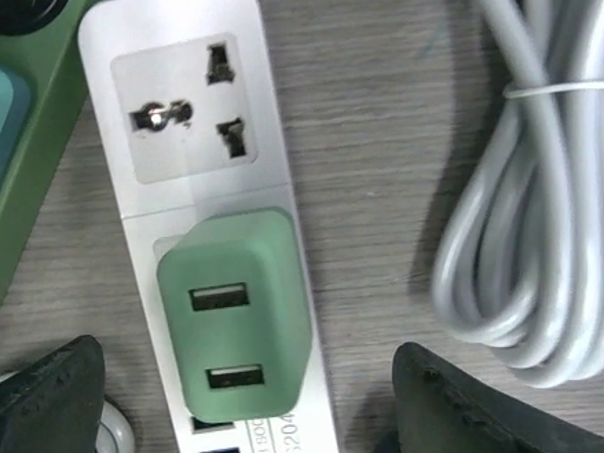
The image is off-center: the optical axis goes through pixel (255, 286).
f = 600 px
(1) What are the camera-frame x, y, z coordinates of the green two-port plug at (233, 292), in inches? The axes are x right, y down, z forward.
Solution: (-0.2, 0.0, 4.8)
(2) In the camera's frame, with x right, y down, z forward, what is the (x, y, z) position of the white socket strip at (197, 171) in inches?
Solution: (-0.6, -1.2, 6.4)
